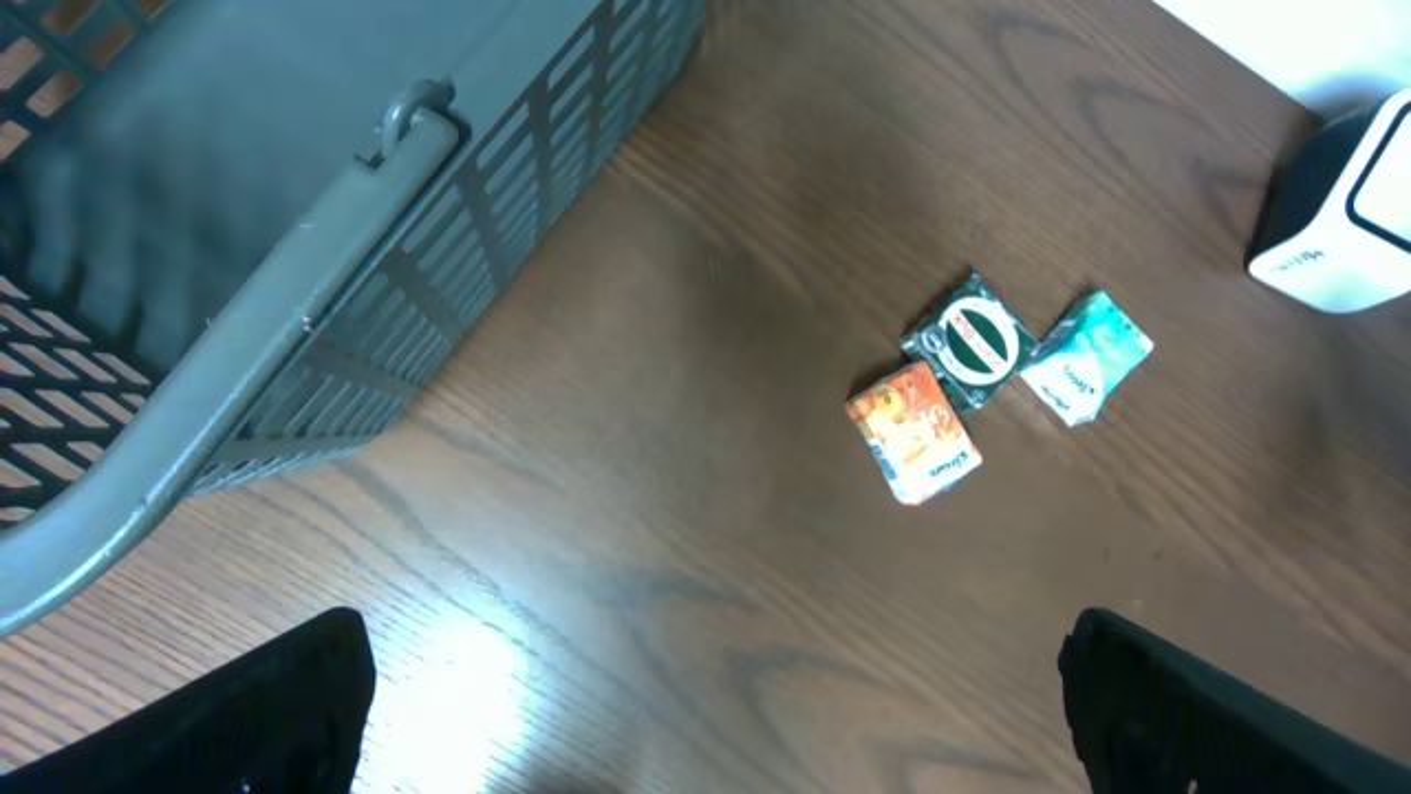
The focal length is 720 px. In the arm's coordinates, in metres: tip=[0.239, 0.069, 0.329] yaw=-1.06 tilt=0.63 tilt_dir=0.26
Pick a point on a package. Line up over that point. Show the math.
Package: pixel (905, 417)
Going straight down, the gripper lands at: (610, 537)
Offset right in the picture ~ 0.172 m
Offset up in the picture ~ 0.071 m
Picture right, in the arm's axes = (cos(yaw), sin(yaw)) = (cos(-1.06), sin(-1.06)) = (0.489, -0.872)
Picture up, in the arm's axes = (-sin(yaw), cos(yaw)) = (0.872, 0.489)
Move = offset right * picture right + offset up * picture up = 0.172 * (0.489, -0.872) + 0.071 * (0.872, 0.489) = (0.146, -0.115) m
Target = tip + move = (0.239, 0.069) + (0.146, -0.115) = (0.385, -0.046) m
Distance to move = sqrt(0.146**2 + (-0.115)**2) = 0.186 m
Lined up before the move (within 0.02 m)? 0.186 >= 0.02, so no
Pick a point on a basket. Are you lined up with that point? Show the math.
Basket: pixel (192, 241)
Going straight down, the gripper lands at: (610, 537)
Offset right in the picture ~ -0.243 m
Offset up in the picture ~ 0.166 m
Picture right, in the arm's axes = (cos(yaw), sin(yaw)) = (cos(-1.06), sin(-1.06)) = (0.489, -0.872)
Picture up, in the arm's axes = (-sin(yaw), cos(yaw)) = (0.872, 0.489)
Move = offset right * picture right + offset up * picture up = -0.243 * (0.489, -0.872) + 0.166 * (0.872, 0.489) = (0.026, 0.293) m
Target = tip + move = (0.239, 0.069) + (0.026, 0.293) = (0.265, 0.362) m
Distance to move = sqrt(0.026**2 + 0.293**2) = 0.294 m
Lined up (within 0.02 m)? 0.294 >= 0.02, so no
